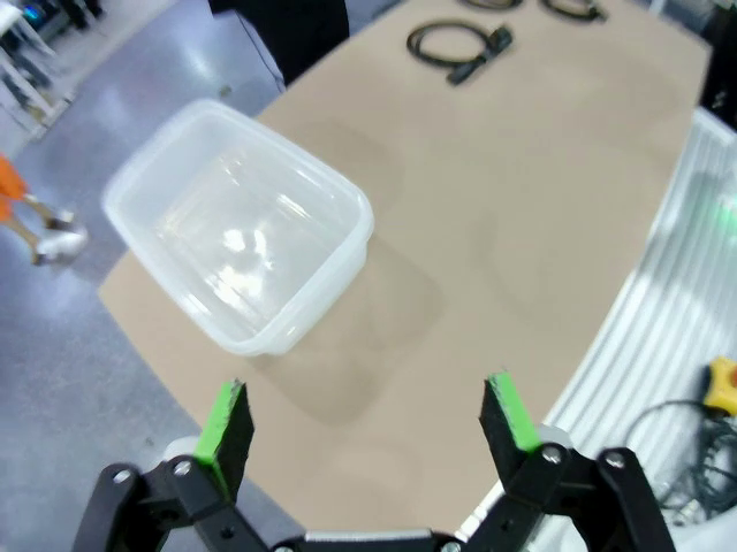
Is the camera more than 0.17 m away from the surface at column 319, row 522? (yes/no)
Yes
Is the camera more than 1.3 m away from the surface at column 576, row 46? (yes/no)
No
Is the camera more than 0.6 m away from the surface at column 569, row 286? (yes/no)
No
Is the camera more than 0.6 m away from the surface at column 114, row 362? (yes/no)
Yes
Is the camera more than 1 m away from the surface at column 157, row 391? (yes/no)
Yes
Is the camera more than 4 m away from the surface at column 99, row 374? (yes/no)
No
